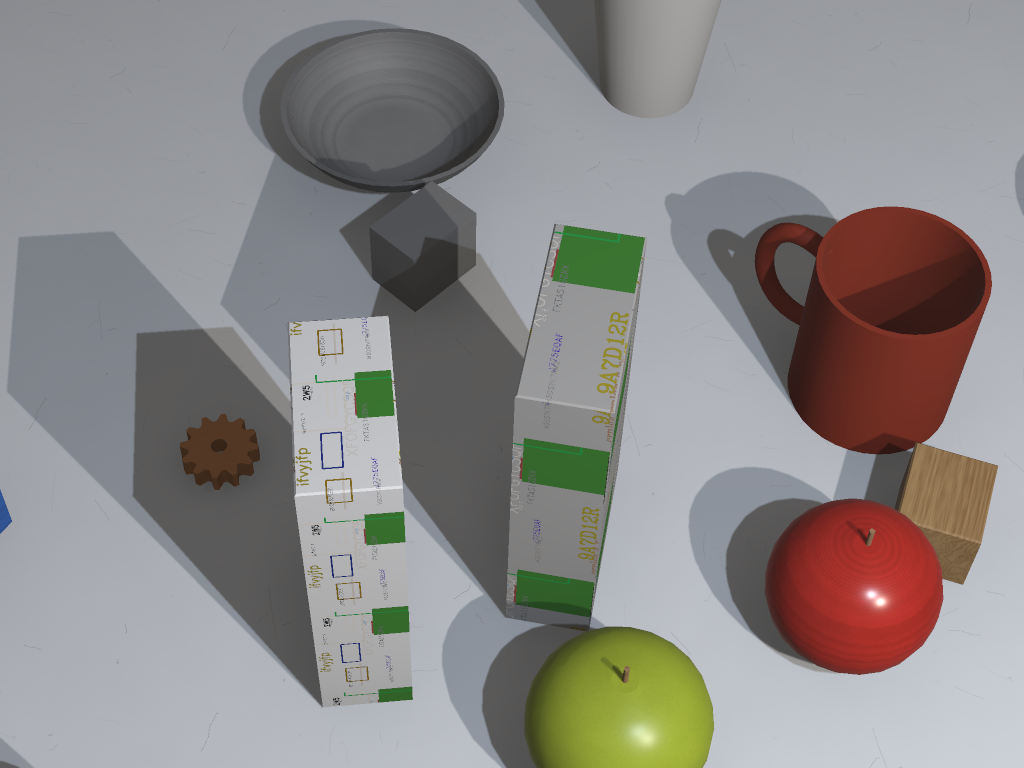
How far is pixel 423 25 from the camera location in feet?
3.529

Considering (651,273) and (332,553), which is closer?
(332,553)

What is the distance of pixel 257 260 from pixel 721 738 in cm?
36.2

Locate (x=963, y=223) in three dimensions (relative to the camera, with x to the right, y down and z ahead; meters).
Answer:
(0.251, -0.089, 0.989)

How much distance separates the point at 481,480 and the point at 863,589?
8.06 inches

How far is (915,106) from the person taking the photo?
1044mm

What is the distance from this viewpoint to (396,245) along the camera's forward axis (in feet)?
2.999

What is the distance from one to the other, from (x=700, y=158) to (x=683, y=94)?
0.133 feet

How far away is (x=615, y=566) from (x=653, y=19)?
30.6 cm

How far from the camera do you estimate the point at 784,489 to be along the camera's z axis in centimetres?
88.0

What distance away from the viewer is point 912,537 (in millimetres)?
784

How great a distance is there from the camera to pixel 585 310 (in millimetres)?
719

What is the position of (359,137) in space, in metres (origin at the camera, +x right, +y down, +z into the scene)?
(-0.087, -0.140, 1.012)

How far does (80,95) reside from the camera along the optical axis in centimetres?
103.3

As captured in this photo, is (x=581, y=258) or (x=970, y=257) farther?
(x=970, y=257)

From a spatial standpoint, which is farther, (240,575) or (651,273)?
(651,273)

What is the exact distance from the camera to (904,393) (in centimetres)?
85.3
